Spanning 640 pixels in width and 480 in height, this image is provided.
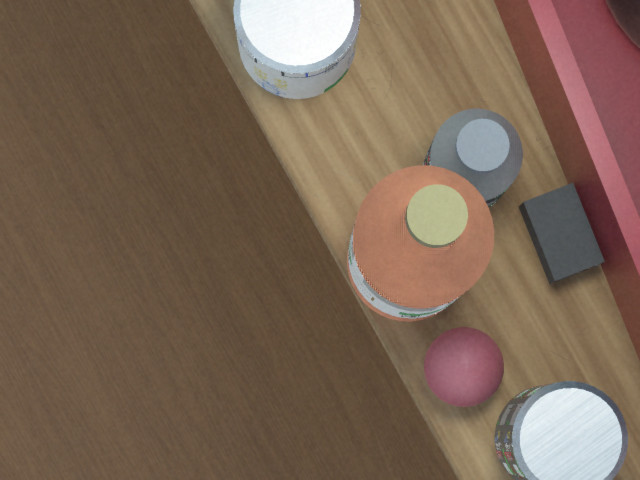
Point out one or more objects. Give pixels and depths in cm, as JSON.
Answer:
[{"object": "ball", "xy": [464, 366], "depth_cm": 133.5}, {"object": "can", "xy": [561, 434], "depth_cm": 126.0}]

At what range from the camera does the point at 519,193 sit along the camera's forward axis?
1.394m

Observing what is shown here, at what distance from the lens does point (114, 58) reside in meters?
2.159

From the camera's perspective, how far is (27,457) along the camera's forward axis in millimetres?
2126

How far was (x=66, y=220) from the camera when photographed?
2.146 metres

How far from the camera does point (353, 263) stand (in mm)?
1275

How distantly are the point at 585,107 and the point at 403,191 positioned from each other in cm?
15.9

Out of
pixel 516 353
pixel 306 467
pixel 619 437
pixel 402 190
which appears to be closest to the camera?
pixel 402 190

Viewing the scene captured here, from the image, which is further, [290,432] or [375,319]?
[290,432]

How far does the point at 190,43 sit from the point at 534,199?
855 millimetres

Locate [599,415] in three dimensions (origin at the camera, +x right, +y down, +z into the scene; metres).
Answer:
(0.158, 0.099, 1.261)

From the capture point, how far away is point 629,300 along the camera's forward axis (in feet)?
4.382

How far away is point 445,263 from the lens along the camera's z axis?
116.2 cm

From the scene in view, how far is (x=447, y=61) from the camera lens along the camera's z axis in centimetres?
140.0

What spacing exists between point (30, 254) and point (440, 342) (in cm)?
87.0

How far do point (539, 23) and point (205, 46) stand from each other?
0.914 meters

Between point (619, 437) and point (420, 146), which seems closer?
point (619, 437)

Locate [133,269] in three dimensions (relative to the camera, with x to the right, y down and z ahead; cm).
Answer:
(-18.0, 2.8, 214.2)
